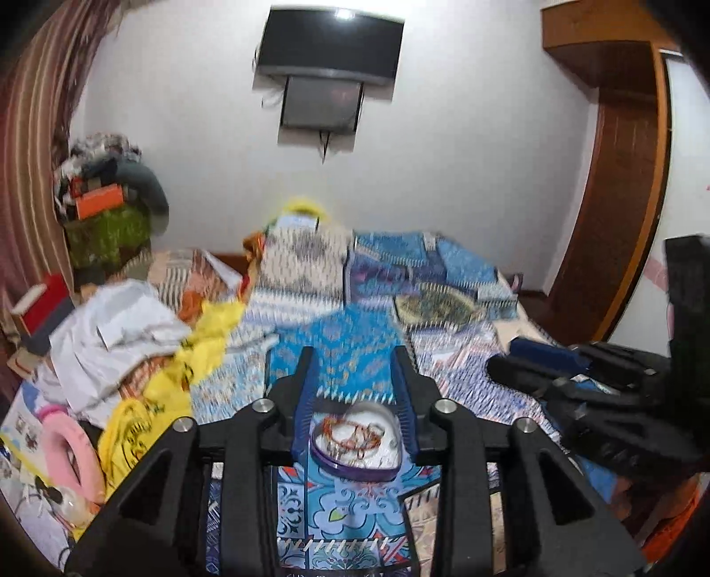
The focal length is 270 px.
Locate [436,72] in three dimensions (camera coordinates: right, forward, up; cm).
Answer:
(46.7, 116.2, 123.6)

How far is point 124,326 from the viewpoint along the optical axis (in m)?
0.51

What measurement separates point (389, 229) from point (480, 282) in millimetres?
909

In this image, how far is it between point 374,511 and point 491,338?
33.0cm

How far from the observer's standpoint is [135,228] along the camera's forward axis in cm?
115.4

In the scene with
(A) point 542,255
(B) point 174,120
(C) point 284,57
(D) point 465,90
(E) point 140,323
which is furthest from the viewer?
(A) point 542,255

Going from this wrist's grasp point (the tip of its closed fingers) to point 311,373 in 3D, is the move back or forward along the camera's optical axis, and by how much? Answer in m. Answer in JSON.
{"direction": "back", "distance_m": 0.024}

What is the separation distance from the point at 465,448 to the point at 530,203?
2.12 m

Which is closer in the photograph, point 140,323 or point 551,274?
point 140,323

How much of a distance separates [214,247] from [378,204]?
3.418ft

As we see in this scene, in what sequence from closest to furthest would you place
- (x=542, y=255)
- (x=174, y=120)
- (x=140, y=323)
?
1. (x=140, y=323)
2. (x=174, y=120)
3. (x=542, y=255)

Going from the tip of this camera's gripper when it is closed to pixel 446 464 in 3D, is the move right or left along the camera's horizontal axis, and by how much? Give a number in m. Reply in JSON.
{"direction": "right", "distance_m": 0.025}

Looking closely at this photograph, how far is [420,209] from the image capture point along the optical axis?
1595 millimetres

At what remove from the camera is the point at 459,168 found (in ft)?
4.87

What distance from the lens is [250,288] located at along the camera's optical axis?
26.15 inches

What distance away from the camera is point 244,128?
3.981ft

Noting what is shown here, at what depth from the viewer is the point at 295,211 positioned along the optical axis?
1.50 metres

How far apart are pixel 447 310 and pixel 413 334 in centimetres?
17.9

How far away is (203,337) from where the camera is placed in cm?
47.4

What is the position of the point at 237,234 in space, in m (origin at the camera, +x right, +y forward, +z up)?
(-0.713, 1.511, 0.314)

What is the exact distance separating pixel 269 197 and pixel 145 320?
104.0 cm

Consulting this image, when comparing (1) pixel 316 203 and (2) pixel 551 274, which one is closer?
(1) pixel 316 203

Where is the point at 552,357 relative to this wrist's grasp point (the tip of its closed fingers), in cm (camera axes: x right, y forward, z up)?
(12.7, 0.8, -1.1)

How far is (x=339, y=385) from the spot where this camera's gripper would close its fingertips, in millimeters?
253

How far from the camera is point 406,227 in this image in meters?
1.65

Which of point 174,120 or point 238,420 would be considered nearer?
point 238,420

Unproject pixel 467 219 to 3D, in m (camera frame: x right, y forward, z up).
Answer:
(0.735, 1.664, 0.443)
